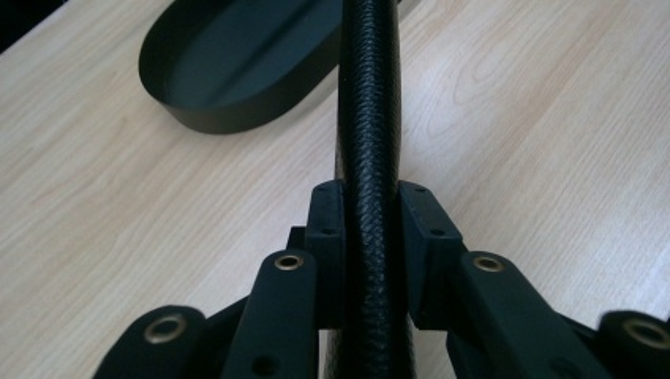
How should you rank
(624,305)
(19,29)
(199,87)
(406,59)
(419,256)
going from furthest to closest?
(19,29)
(199,87)
(406,59)
(624,305)
(419,256)

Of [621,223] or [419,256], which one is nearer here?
[419,256]

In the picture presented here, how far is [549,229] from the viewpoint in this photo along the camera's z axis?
0.572 feet

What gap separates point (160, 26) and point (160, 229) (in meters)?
0.173

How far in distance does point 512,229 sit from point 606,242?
42 mm

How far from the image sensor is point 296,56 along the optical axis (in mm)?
272

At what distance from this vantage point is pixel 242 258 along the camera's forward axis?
8.21 inches

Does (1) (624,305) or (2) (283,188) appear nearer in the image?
(1) (624,305)

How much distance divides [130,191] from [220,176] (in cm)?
7.4

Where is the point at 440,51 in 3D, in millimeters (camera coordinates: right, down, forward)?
(75, -97, 240)

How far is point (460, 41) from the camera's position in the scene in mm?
239

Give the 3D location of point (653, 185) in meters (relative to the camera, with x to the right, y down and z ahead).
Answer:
(0.162, -0.002, 0.172)

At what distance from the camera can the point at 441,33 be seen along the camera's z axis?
247 mm

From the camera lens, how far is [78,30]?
368 mm

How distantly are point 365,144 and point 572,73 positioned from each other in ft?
0.589

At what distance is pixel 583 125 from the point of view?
193mm

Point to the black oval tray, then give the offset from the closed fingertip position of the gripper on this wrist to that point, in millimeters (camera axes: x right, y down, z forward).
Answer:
(237, 119), offset (-77, -55, 126)

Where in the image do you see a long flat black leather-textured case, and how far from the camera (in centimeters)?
(367, 95), 11.7 centimeters

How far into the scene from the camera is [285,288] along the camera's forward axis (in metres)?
0.063
